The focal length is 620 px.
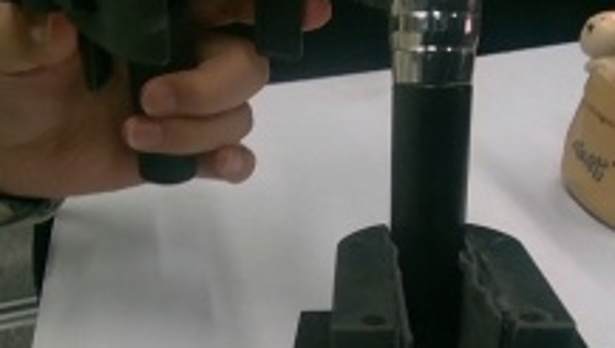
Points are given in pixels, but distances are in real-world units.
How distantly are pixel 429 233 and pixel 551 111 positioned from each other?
0.40 m

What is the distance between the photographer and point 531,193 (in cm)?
35.5

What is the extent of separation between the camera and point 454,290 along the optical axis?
0.282 ft

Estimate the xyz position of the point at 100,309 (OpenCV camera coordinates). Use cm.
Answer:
(-9.6, 6.5, 29.6)

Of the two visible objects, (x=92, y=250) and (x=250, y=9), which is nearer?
(x=250, y=9)

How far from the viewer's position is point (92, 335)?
281 mm

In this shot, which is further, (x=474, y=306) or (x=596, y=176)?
(x=596, y=176)

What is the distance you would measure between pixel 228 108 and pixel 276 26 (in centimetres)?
3.6

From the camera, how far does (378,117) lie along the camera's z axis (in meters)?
0.46

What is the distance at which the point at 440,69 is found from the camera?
0.08 metres

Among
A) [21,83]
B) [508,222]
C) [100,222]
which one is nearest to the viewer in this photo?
[21,83]

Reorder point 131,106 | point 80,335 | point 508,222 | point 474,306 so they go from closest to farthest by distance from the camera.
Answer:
point 474,306 < point 131,106 < point 80,335 < point 508,222

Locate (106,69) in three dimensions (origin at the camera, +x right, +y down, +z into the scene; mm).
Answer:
(-61, -31, 200)

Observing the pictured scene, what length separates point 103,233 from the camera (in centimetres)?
34.9

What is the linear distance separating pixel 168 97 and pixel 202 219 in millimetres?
138

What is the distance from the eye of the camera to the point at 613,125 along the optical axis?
11.74 inches

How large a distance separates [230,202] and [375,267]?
0.29 m

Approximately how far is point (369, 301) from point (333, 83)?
0.45 metres

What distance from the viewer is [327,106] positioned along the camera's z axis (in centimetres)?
47.7

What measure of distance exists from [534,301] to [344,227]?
0.27m

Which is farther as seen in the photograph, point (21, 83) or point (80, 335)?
point (80, 335)

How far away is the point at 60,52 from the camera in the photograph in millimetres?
214

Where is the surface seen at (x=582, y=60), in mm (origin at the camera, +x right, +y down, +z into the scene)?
(244, -100, 535)
